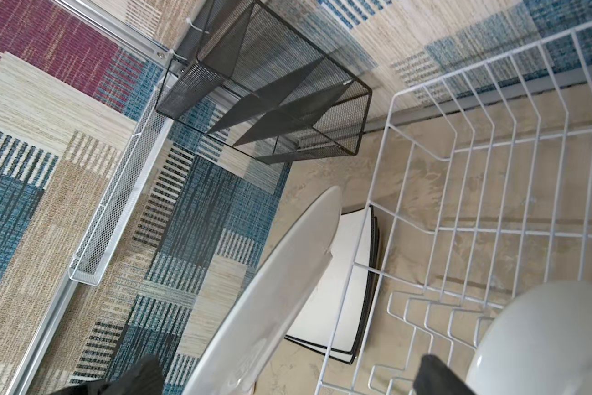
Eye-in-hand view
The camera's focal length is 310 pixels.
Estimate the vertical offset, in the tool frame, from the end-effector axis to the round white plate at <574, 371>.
Down: 8.3cm

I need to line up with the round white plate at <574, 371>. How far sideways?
Right: 17.5cm

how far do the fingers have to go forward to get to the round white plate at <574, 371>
~5.9cm

